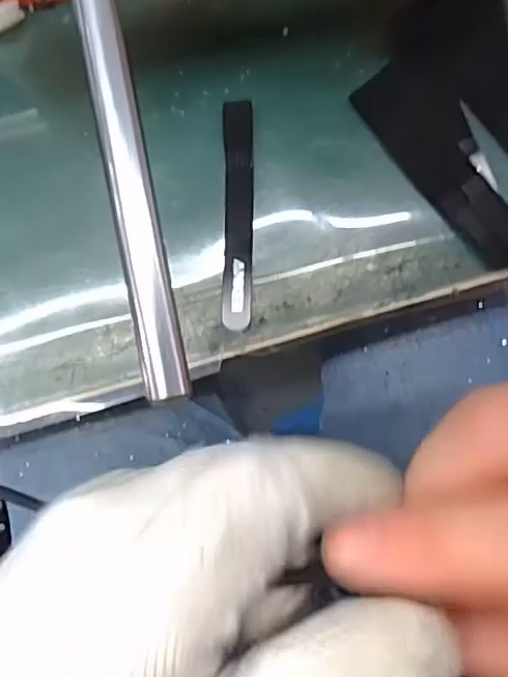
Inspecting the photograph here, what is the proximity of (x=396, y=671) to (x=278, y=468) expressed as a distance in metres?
0.04

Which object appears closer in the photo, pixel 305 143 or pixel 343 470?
pixel 343 470

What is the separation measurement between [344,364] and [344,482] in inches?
15.14

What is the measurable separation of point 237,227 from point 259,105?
2.20 inches

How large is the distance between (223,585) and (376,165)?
0.677ft

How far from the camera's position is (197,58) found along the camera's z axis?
0.27 metres

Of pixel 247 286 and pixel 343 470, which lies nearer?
pixel 343 470

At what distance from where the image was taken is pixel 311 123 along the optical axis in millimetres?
270

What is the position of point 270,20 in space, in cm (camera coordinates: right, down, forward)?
(0.7, -14.3, 27.1)

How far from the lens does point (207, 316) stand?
0.27 meters

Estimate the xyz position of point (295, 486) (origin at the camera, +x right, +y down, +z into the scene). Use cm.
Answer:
(0.8, 2.7, 11.9)

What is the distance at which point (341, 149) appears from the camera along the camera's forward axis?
27.1 centimetres

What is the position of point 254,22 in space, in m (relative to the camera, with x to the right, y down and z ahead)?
(0.000, -0.142, 0.271)

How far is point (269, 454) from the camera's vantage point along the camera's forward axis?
0.400ft

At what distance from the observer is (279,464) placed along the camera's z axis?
12.0 centimetres

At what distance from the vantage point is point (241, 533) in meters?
0.11

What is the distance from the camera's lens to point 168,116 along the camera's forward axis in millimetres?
271

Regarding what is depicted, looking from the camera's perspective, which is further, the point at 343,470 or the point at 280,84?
the point at 280,84

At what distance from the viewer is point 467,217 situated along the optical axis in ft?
0.88

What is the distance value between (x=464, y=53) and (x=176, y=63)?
0.411 feet
